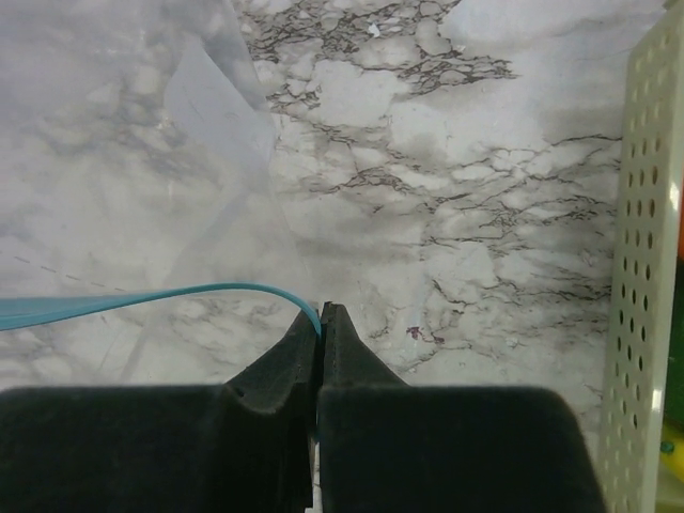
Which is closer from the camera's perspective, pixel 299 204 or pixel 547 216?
pixel 547 216

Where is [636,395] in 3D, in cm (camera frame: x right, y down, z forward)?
(14.4, 6.7, 20.4)

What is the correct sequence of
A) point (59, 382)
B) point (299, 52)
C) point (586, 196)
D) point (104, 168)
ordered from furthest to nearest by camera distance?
point (59, 382) → point (104, 168) → point (299, 52) → point (586, 196)

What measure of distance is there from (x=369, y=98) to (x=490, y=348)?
0.180 meters

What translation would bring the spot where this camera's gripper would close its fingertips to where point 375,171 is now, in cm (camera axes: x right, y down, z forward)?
(2.6, -7.7, 12.6)

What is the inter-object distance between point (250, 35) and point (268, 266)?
0.525 ft

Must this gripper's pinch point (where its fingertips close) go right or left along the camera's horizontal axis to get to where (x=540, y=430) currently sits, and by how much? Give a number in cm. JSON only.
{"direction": "right", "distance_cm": 2.0}

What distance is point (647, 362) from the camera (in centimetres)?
18.7

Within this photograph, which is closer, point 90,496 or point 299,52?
point 90,496

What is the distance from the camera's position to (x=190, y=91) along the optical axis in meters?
0.301

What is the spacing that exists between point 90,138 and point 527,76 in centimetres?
32.0

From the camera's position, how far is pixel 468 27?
9.88 inches

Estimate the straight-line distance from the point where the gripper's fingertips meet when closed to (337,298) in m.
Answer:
0.144

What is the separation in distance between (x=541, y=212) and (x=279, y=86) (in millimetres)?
189

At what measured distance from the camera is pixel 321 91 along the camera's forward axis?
278mm

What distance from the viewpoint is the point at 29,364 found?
37.4cm

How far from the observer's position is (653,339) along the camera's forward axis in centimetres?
17.5

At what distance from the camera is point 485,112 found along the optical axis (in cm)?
25.4

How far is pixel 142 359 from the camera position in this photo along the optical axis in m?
0.341

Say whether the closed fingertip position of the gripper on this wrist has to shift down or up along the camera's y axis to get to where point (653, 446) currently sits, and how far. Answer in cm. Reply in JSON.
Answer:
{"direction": "down", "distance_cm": 6.1}

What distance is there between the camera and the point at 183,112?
0.999ft

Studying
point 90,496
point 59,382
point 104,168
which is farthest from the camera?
point 59,382

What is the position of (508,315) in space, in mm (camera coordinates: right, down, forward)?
(104, 36, 266)

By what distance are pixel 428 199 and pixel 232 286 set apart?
0.155m

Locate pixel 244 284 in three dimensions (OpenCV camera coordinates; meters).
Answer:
(-0.075, 0.019, 0.310)

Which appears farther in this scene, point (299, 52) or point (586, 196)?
point (299, 52)

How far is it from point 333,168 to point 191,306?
153 mm
